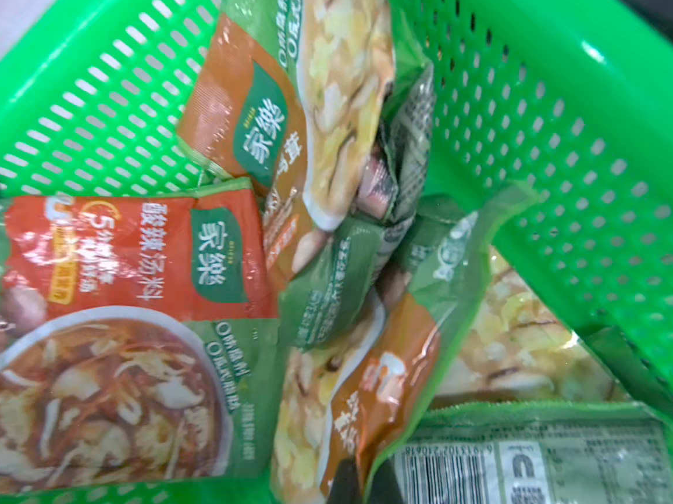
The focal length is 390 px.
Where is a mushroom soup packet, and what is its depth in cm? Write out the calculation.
Location: (85, 365)
Opposite edges: (53, 196), (81, 484)
Size in the image = sqrt((81 - 53)^2 + (484 - 196)^2) = 289 px
Physical size: about 11.2 cm
Depth = focal length * physical size / size in the image = 390 * 11.2 / 289 = 15.1 cm
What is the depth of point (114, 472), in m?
0.157
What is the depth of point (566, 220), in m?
0.144
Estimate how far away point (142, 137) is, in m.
0.190
